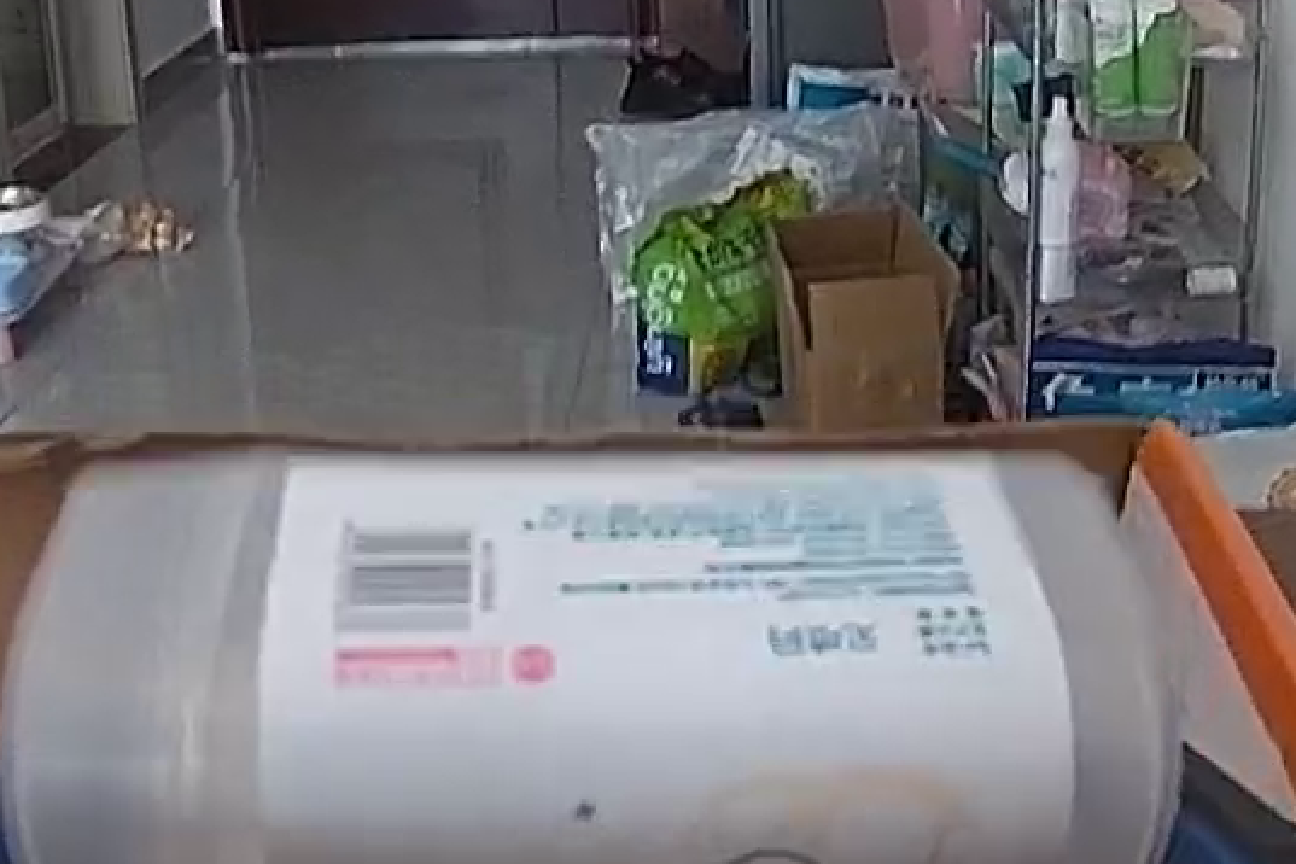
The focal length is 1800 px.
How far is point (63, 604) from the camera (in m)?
0.111
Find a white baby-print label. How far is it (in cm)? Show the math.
Position in the image: (597, 800)
Edges: (267, 838), (1066, 831)
Span in the image = √((1066 − 267)² + (838 − 831)²) = 799 px
True span ≈ 4.9 cm
Distance = focal length × true span ÷ span in the image = 1800 × 4.9 ÷ 799 = 11.0 cm
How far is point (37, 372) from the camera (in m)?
2.654
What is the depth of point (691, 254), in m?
2.390
